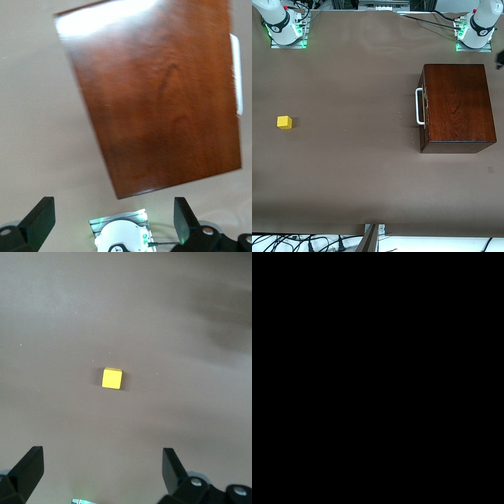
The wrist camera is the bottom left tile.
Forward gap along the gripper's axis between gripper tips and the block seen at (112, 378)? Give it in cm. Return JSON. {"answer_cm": 40}
